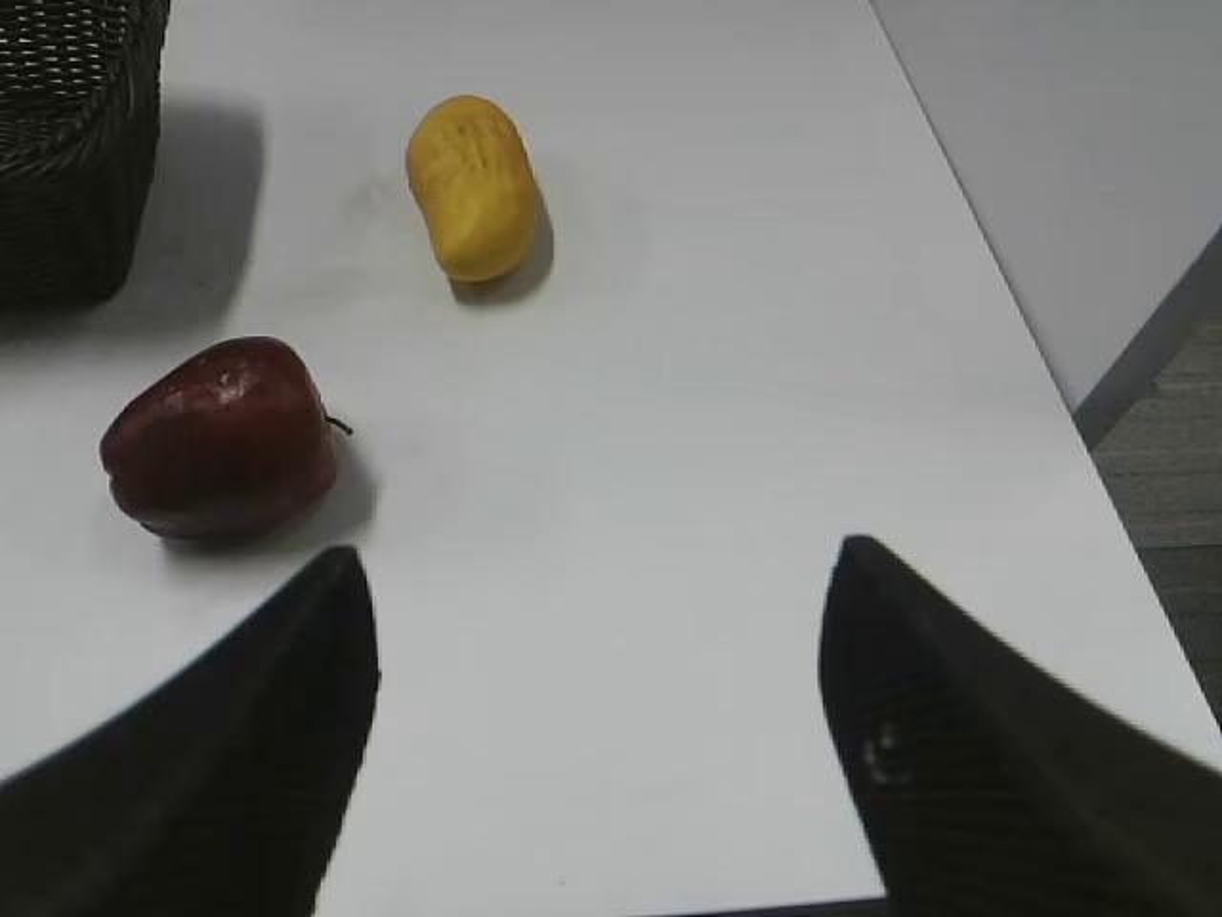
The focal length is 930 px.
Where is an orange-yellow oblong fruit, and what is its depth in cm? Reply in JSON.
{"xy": [472, 184], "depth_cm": 44.1}
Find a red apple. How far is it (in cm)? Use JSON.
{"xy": [216, 440], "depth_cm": 33.4}
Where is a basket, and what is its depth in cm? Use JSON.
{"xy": [75, 151], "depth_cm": 36.8}
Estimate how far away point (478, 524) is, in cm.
38.3
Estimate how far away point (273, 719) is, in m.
0.09
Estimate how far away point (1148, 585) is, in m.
0.36
